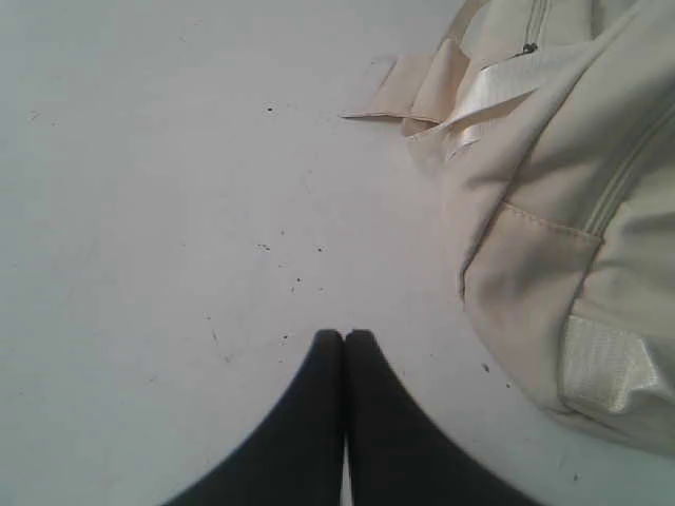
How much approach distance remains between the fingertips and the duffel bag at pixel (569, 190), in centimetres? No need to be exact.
Around 10 centimetres to go.
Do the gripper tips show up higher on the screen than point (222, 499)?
Yes.
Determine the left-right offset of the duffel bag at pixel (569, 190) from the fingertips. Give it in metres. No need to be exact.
It comes to 0.09 metres right.
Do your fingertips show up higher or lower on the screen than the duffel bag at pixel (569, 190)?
In the image, the fingertips appear lower than the duffel bag at pixel (569, 190).
